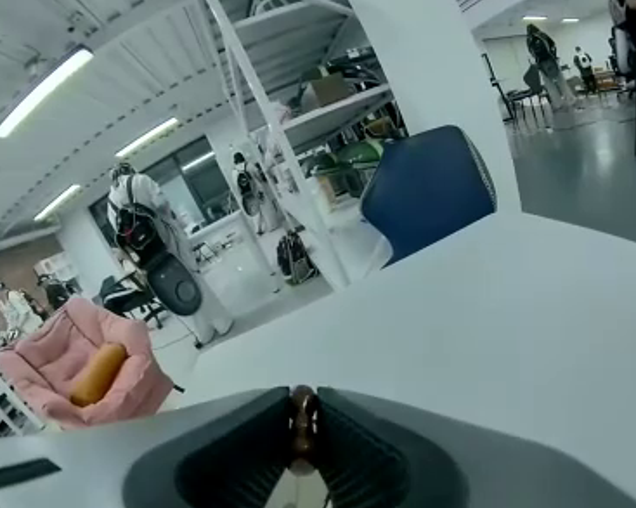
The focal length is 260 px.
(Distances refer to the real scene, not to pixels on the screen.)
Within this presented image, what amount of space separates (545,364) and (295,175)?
0.875 meters

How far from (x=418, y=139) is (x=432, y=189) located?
0.579 feet

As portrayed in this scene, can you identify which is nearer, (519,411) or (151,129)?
(519,411)

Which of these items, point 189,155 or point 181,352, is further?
point 189,155

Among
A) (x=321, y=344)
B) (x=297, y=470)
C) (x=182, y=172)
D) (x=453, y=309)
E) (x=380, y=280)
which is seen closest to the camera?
(x=297, y=470)

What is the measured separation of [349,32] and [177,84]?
3501 millimetres

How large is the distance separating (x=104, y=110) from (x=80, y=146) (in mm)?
1019

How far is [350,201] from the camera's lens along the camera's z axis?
127.3 centimetres

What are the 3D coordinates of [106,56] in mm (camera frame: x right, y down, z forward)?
(-2196, -2114, 1924)

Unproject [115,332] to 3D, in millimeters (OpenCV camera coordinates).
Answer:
(-1058, 401, 1131)

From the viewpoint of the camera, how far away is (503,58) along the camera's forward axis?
4.363 metres

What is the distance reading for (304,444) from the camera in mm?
88

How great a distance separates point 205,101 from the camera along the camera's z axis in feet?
13.298

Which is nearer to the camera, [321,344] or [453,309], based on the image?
[453,309]

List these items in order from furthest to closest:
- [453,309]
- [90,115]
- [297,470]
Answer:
1. [90,115]
2. [453,309]
3. [297,470]

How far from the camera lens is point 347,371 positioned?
10.87 inches

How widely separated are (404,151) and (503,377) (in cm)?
76.0

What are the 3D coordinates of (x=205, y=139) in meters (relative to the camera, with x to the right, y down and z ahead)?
(-1.970, -2.034, 4.233)

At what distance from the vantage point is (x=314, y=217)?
959 mm

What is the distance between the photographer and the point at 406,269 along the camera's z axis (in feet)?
1.346

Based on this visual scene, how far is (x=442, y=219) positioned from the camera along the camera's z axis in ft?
2.324

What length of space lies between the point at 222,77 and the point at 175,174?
283.9 centimetres

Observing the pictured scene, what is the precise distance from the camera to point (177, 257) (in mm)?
1661
